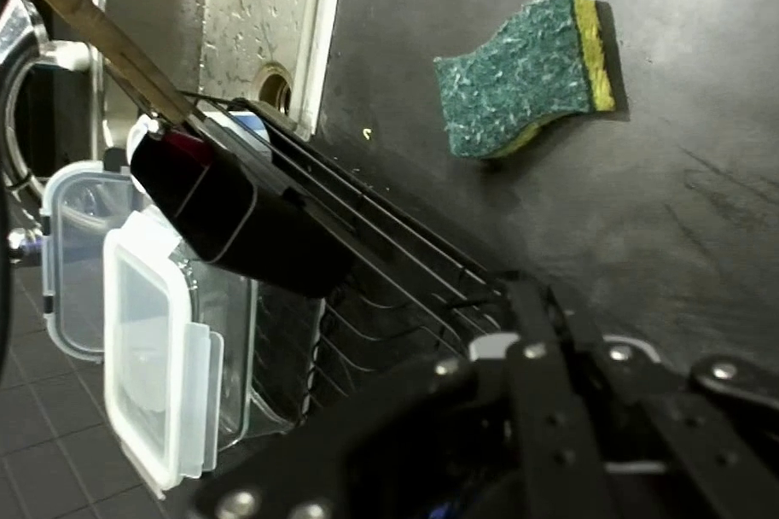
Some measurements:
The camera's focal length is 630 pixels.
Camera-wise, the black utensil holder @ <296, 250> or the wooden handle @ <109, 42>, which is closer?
wooden handle
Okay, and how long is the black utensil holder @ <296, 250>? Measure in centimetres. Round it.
18
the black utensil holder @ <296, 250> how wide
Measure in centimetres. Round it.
5
